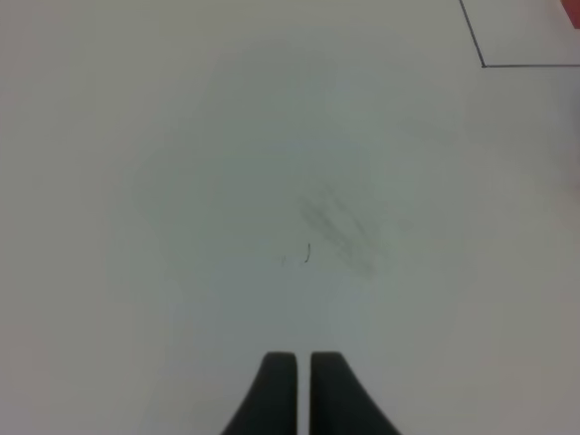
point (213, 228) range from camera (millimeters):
388
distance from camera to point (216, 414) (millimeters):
322
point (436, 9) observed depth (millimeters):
518
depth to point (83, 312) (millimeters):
353
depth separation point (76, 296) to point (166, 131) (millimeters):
75
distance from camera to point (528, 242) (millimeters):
387
